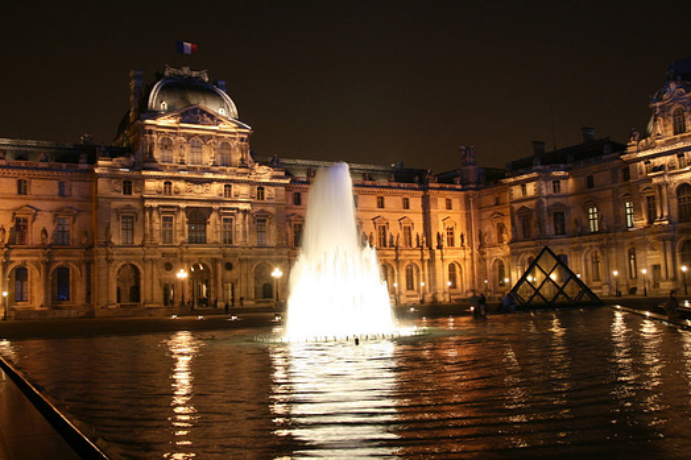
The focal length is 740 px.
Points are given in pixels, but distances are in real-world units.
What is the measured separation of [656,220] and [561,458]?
62507 mm

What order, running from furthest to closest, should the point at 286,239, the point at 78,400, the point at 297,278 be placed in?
the point at 286,239
the point at 297,278
the point at 78,400

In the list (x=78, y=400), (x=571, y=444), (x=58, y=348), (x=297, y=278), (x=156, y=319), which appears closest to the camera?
(x=571, y=444)

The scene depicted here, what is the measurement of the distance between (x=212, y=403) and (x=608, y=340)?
44.1ft

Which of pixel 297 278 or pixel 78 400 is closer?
pixel 78 400

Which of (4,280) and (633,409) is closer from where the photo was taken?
(633,409)

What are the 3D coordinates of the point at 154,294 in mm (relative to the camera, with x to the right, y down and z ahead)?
(-17113, 5798, 66106)

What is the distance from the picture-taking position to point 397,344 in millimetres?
22337

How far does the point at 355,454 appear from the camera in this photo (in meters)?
7.79

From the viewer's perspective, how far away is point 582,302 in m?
48.6

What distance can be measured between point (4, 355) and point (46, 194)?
4824 cm

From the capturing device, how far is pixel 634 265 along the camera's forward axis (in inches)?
2710

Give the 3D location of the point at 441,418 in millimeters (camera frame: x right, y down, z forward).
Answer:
(1249, 2466, 9740)

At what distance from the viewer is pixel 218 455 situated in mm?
7875

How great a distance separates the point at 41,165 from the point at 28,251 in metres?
7.81

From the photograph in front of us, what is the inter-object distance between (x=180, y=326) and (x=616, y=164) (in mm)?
48684

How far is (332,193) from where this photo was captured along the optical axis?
3927cm

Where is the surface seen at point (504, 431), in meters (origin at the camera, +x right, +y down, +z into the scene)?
(1.88, 2.38, 8.82)

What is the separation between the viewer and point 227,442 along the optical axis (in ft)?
28.1

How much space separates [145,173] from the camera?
6683 cm

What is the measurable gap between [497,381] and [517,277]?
2695 inches

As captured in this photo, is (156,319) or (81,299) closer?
(156,319)

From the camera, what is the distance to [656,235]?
212ft
